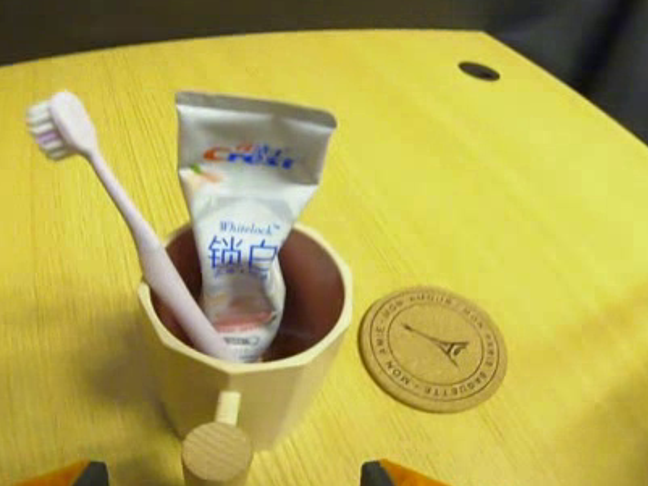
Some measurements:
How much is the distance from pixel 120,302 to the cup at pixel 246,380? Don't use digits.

One hundred forty-four millimetres.

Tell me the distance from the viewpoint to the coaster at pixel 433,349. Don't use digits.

Two hundred eighty-two millimetres.

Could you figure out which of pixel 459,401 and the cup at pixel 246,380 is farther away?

Pixel 459,401.

